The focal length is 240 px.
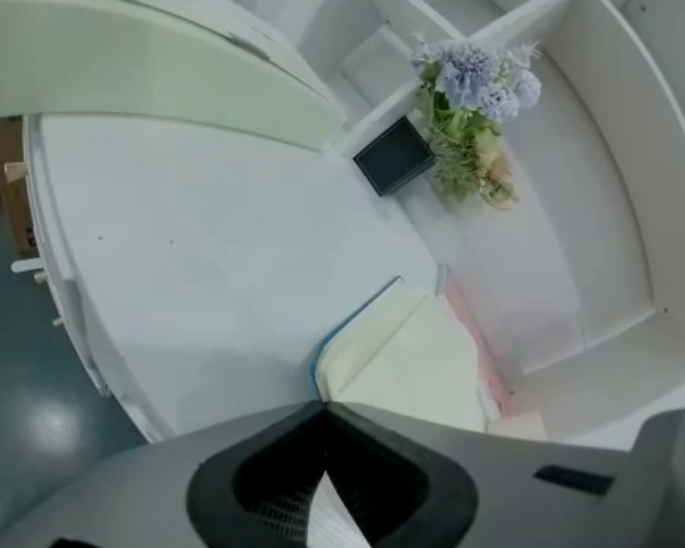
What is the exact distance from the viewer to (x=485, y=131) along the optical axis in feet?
1.246

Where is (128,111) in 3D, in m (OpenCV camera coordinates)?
(-0.118, -0.094, 0.090)

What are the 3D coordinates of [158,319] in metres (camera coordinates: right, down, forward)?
(-0.067, 0.016, 0.073)

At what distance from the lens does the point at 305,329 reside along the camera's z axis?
129 mm

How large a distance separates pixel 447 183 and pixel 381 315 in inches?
14.33

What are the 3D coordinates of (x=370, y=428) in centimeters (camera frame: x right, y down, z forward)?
(1.1, 5.5, 7.6)

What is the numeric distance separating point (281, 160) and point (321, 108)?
0.071 m

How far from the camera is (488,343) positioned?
56.0 cm

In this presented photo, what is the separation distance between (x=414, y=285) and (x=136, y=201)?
308 millimetres

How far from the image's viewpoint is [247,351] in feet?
0.313

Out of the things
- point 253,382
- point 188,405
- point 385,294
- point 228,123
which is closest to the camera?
point 188,405

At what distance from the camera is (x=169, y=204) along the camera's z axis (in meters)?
0.096

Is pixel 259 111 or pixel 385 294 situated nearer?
pixel 259 111

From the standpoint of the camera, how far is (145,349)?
64 mm

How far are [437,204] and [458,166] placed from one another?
0.393 ft

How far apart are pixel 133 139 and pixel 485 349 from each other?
660 mm

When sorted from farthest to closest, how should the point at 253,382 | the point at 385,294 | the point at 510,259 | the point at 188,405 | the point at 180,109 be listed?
the point at 510,259, the point at 385,294, the point at 180,109, the point at 253,382, the point at 188,405

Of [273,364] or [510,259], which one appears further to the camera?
[510,259]

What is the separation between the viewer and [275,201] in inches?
6.50

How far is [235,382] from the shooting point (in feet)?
0.278

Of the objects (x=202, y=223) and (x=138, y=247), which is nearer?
(x=138, y=247)

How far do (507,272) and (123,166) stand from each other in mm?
646

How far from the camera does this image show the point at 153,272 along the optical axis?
0.079 meters
